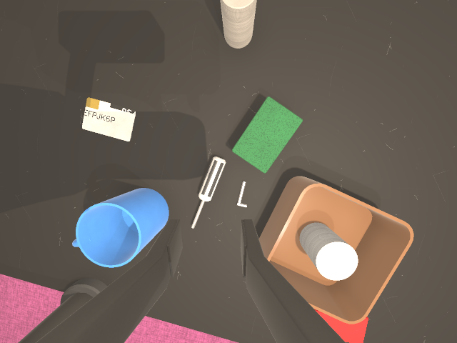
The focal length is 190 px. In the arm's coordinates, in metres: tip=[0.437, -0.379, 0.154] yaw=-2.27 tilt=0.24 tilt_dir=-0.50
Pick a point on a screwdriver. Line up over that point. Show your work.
Screwdriver: at (210, 183)
Where the gripper would land: (228, 179)
Error right in the image ~ -0.029 m
Error up in the image ~ -0.003 m
Image right, in the arm's axes = (cos(yaw), sin(yaw)) = (cos(-2.27), sin(-2.27)) = (-0.644, -0.765)
Image up, in the arm's axes = (-sin(yaw), cos(yaw)) = (0.765, -0.644)
Move = error right * image right + error up * image up = -0.029 * (-0.644, -0.765) + (-0.003) * (0.765, -0.644) = (0.016, 0.024) m
Goal = tip + move = (0.437, -0.379) + (0.016, 0.024) = (0.453, -0.355) m
Length of the move = sqrt(0.016**2 + 0.024**2) = 0.029 m
Lined up before the move (within 0.02 m)? 0.029 >= 0.02, so no
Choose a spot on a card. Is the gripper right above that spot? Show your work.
Card: at (108, 119)
Where the gripper would land: (228, 179)
Error right in the image ~ -0.204 m
Error up in the image ~ 0.099 m
Image right, in the arm's axes = (cos(yaw), sin(yaw)) = (cos(-2.27), sin(-2.27)) = (-0.644, -0.765)
Image up, in the arm's axes = (-sin(yaw), cos(yaw)) = (0.765, -0.644)
Move = error right * image right + error up * image up = -0.204 * (-0.644, -0.765) + 0.099 * (0.765, -0.644) = (0.207, 0.092) m
Goal = tip + move = (0.437, -0.379) + (0.207, 0.092) = (0.644, -0.287) m
Length of the move = sqrt(0.207**2 + 0.092**2) = 0.227 m
Lined up (within 0.02 m)? 0.227 >= 0.02, so no
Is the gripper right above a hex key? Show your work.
Hex key: at (241, 195)
Where the gripper would land: (228, 179)
Error right in the image ~ 0.022 m
Error up in the image ~ -0.026 m
Image right, in the arm's axes = (cos(yaw), sin(yaw)) = (cos(-2.27), sin(-2.27)) = (-0.644, -0.765)
Image up, in the arm's axes = (-sin(yaw), cos(yaw)) = (0.765, -0.644)
Move = error right * image right + error up * image up = 0.022 * (-0.644, -0.765) + (-0.026) * (0.765, -0.644) = (-0.034, 0.000) m
Goal = tip + move = (0.437, -0.379) + (-0.034, 0.000) = (0.403, -0.379) m
Length of the move = sqrt((-0.034)**2 + 0.000**2) = 0.034 m
Lined up (within 0.02 m)? 0.034 >= 0.02, so no
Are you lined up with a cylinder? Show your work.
Cylinder: at (328, 251)
Where the gripper would land: (228, 179)
Error right in the image ~ 0.137 m
Error up in the image ~ -0.086 m
Image right, in the arm's axes = (cos(yaw), sin(yaw)) = (cos(-2.27), sin(-2.27)) = (-0.644, -0.765)
Image up, in the arm's axes = (-sin(yaw), cos(yaw)) = (0.765, -0.644)
Move = error right * image right + error up * image up = 0.137 * (-0.644, -0.765) + (-0.086) * (0.765, -0.644) = (-0.154, -0.049) m
Goal = tip + move = (0.437, -0.379) + (-0.154, -0.049) = (0.283, -0.428) m
Length of the move = sqrt((-0.154)**2 + (-0.049)**2) = 0.162 m
Lined up (within 0.02 m)? 0.162 >= 0.02, so no
